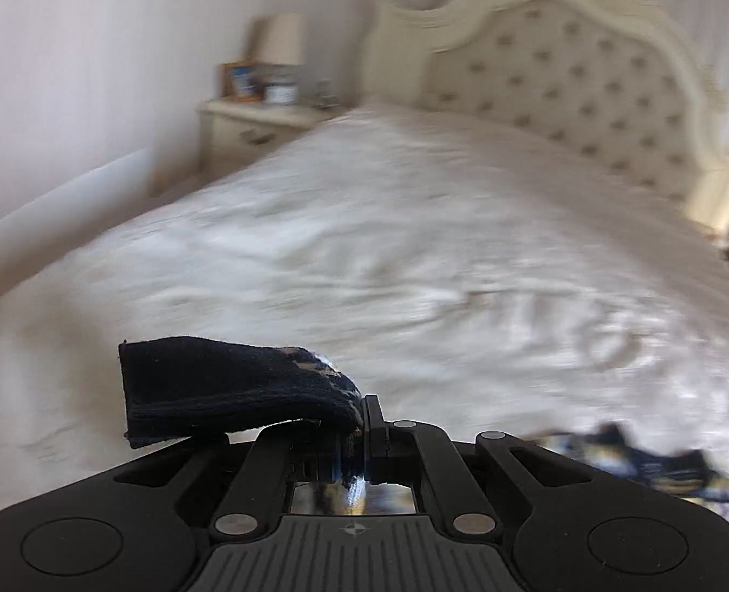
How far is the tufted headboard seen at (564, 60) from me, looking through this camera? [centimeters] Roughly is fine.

about 126 centimeters

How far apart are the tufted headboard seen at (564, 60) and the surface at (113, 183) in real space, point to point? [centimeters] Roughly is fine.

about 176 centimeters

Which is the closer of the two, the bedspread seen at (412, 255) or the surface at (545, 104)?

the bedspread seen at (412, 255)

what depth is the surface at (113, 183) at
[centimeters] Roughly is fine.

about 117 centimeters

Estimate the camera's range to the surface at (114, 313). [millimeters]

about 355 millimeters

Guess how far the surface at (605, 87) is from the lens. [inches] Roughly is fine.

about 49 inches

